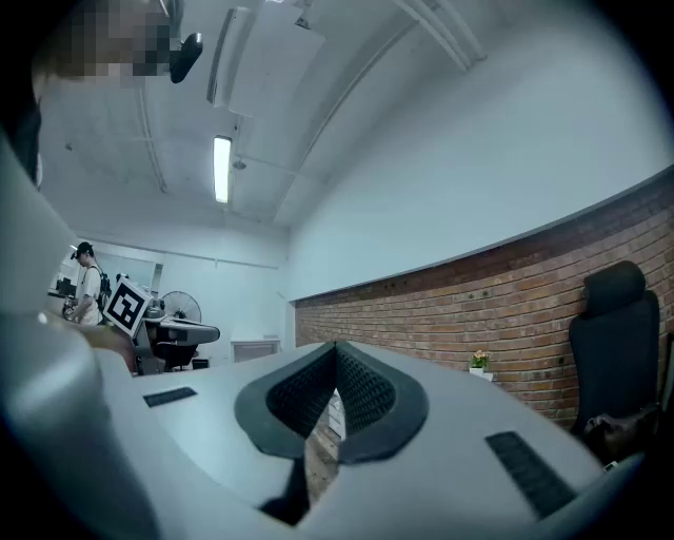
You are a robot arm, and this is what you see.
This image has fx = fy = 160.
(1) Which one's nearer, the point at (216,269) or the point at (206,152)?
Solution: The point at (206,152).
(2) So is the point at (313,209) further from the camera than 1.2 meters, would you say?
Solution: Yes.
(3) Could you estimate how far the point at (328,147) is from the camera?
Solution: 1.75 meters.
